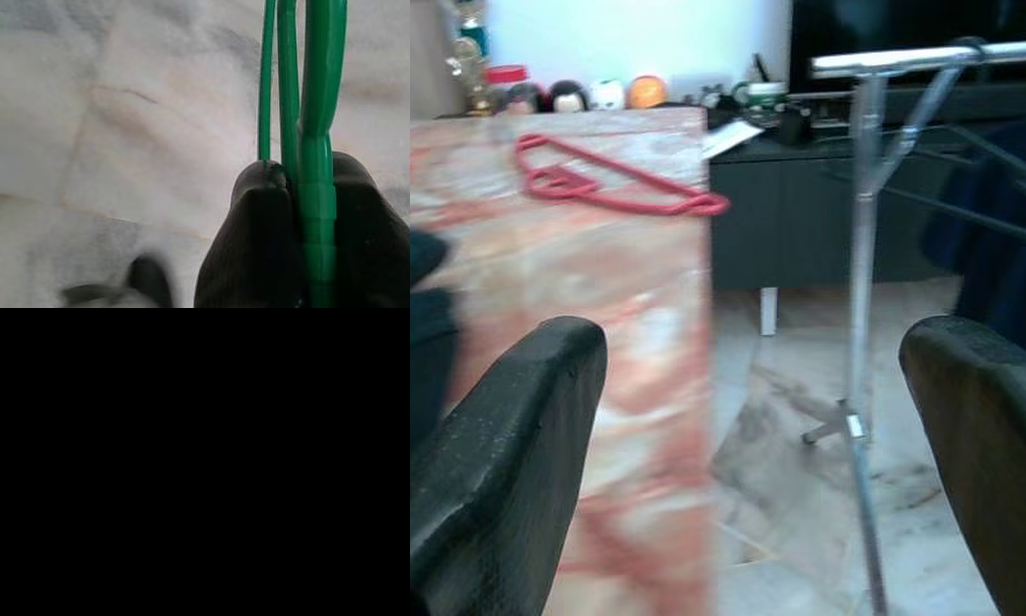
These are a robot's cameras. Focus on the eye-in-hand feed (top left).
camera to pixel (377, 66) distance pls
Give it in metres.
About 0.703 metres.
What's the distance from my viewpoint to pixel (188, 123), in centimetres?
About 66.1 centimetres.
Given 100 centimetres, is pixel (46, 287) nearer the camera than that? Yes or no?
Yes.
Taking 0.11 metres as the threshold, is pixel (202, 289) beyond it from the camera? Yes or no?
No.
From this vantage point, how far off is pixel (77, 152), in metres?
About 0.643 metres.
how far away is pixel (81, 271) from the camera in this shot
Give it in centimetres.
About 62.7 centimetres.
